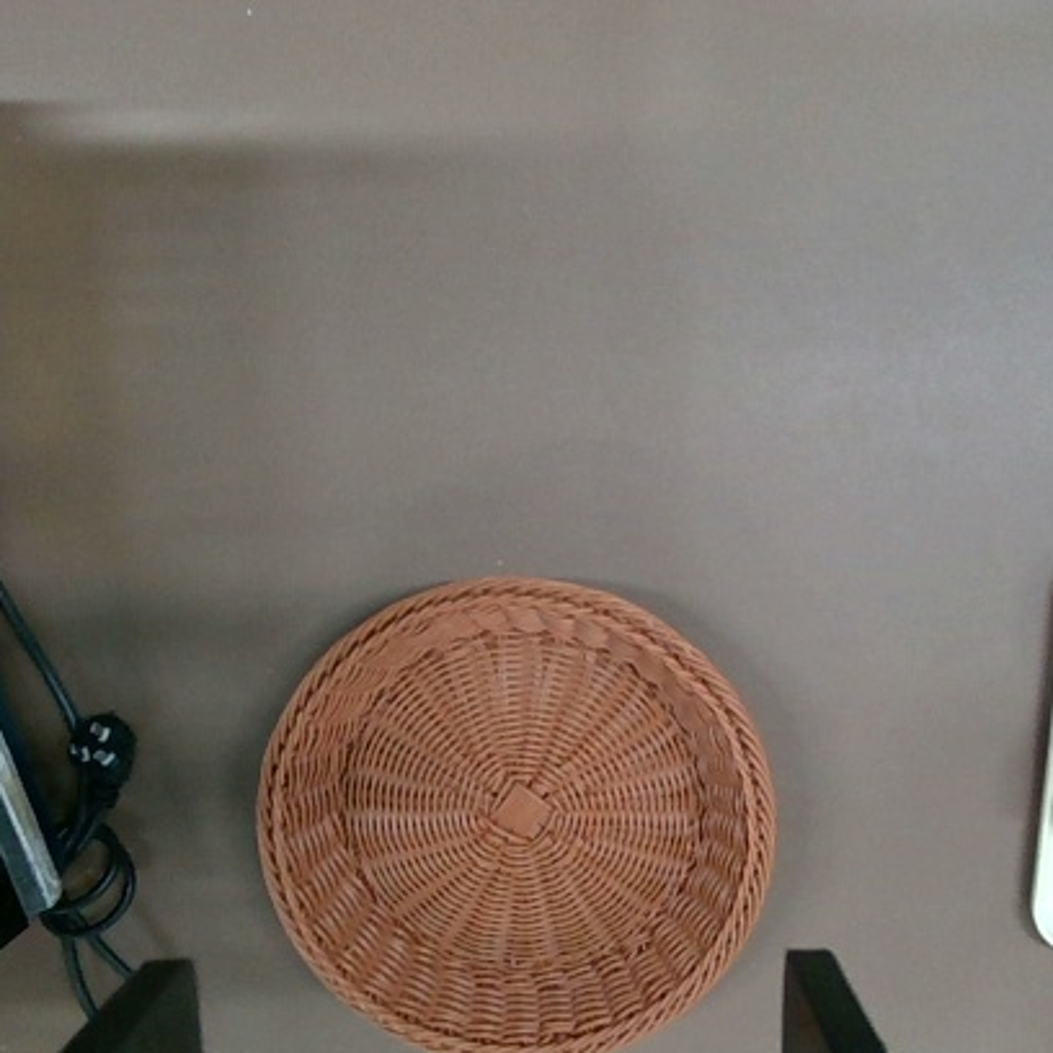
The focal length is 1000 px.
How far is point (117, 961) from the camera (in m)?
0.632
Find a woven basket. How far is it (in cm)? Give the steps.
Position in the image: (520, 801)
Opposite edges: (259, 822), (772, 822)
Size in pixels = 772 - 259 = 513 px
Actual size ≈ 29.0 cm
Depth = focal length · actual size / size in pixels = 1000 · 29.0 / 513 = 56.5 cm
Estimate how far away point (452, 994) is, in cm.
61.3
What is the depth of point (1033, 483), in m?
0.588
